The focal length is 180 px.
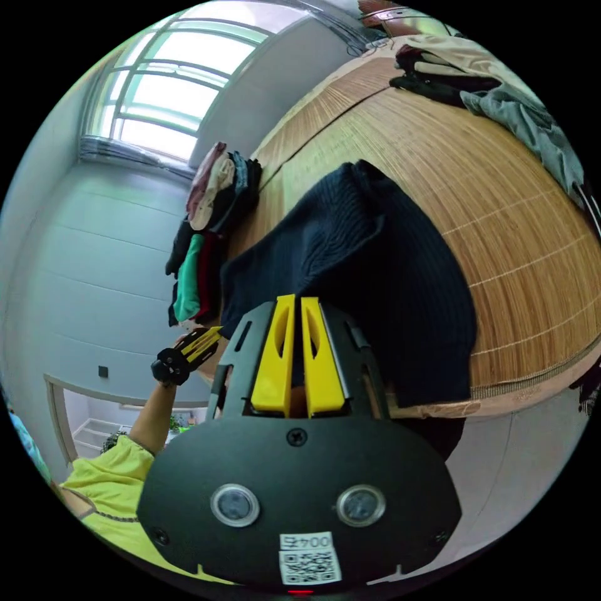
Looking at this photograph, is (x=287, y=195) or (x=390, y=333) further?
(x=287, y=195)

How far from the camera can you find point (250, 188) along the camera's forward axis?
21.43 inches

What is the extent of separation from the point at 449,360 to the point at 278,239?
0.353 m

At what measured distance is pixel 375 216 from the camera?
7.09 inches

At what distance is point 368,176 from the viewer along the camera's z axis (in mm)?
189

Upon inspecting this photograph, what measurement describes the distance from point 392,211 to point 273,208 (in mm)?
379

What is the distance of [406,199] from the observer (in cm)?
17.3

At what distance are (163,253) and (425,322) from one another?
78.22 inches

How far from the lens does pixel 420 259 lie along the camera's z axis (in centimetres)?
15.3

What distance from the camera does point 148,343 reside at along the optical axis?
1127mm

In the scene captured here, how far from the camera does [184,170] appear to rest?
1366 millimetres

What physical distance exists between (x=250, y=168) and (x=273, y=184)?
0.739ft

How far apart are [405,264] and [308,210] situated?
184 millimetres

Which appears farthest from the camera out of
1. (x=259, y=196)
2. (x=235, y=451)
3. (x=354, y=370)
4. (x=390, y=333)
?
(x=259, y=196)

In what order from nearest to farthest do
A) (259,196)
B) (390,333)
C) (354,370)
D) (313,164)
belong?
(354,370), (390,333), (313,164), (259,196)

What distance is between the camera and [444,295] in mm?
131

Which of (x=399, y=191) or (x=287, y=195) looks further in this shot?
(x=287, y=195)

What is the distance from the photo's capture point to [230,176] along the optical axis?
51.3cm

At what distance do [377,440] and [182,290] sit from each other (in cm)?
77.5

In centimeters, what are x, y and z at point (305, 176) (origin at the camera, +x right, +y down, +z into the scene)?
(0.8, -32.3, 37.0)

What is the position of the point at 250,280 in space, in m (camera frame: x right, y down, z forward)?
(-0.129, -0.063, 0.421)

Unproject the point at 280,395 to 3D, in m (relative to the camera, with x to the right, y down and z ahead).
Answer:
(-0.008, 0.034, 0.062)

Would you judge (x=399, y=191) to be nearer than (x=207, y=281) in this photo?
Yes
